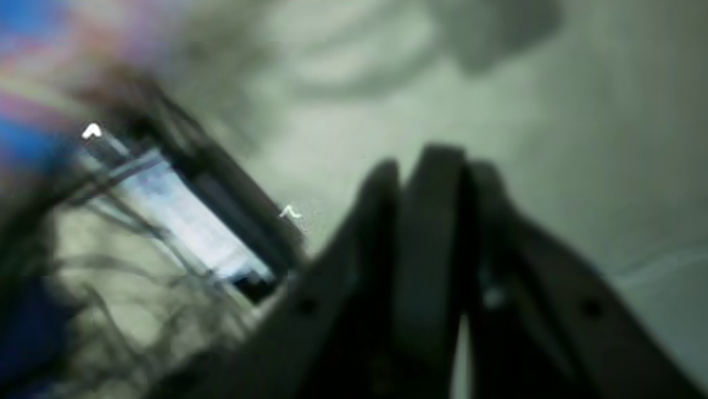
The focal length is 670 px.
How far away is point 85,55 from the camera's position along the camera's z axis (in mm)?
147

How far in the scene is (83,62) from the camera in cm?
14.8

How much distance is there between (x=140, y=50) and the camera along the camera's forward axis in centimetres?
14.8

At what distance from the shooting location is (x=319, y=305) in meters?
0.084

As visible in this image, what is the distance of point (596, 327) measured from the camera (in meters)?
0.075

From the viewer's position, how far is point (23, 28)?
14.4cm
